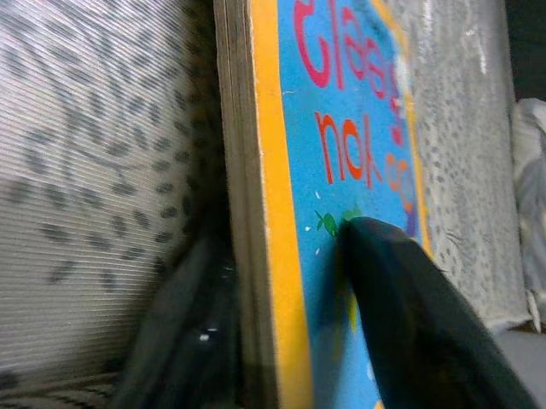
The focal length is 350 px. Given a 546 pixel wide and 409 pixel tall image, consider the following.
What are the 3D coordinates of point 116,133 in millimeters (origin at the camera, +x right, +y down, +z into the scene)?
(-35, -16, 78)

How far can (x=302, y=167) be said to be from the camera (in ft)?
0.298

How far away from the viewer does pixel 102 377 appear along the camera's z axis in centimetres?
6.9

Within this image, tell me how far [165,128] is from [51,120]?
26 millimetres

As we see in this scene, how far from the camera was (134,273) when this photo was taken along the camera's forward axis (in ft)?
0.254

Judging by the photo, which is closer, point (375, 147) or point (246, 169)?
point (246, 169)

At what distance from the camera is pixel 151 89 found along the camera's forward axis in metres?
0.086

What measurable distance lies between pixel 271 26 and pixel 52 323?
8.2cm

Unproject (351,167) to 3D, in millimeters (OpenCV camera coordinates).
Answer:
(27, -12, 119)

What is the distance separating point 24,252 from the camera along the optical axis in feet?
0.204

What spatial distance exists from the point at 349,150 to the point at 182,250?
0.067 m

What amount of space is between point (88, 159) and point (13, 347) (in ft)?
0.121

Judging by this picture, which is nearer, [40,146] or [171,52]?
[40,146]

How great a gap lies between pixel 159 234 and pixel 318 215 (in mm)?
41

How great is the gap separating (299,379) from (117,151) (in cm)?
6.5

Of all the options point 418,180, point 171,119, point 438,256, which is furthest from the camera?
point 438,256

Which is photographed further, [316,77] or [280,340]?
[316,77]

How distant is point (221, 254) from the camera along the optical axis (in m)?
0.074

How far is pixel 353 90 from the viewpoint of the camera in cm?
13.0

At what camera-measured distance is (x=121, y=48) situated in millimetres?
80

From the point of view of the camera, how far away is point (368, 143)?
135 mm

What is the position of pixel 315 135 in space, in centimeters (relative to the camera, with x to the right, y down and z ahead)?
(1.2, -2.0, 10.1)

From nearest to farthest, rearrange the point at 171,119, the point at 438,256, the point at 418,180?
the point at 171,119
the point at 418,180
the point at 438,256
